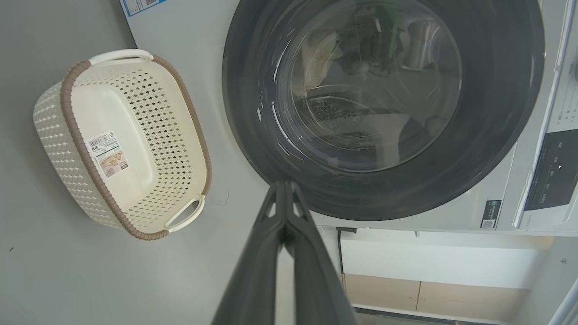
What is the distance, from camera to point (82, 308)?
0.399 meters

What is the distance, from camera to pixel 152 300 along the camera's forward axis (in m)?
0.549

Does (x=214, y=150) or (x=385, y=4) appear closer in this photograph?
(x=385, y=4)

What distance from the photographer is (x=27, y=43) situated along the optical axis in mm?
334

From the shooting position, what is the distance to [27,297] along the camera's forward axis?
0.323 m

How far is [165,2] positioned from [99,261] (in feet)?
1.636

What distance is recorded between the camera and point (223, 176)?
0.555 m

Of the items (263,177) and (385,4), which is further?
(263,177)

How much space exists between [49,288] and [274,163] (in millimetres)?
426

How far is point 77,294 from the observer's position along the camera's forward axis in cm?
39.3

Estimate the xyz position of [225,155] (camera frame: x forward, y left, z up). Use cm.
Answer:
(52.3, 14.2, 1.5)

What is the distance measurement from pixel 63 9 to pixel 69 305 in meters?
0.524

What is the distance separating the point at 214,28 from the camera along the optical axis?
398mm

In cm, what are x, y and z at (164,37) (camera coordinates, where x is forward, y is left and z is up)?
(42.6, 23.6, 23.7)

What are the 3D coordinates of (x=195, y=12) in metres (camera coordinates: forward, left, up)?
(0.393, 0.163, 0.262)

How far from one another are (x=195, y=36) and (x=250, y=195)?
351mm

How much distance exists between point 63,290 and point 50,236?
0.317 feet

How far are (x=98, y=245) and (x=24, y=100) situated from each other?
0.921 ft

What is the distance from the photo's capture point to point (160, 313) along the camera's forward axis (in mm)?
567

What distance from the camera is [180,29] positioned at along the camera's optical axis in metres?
0.414
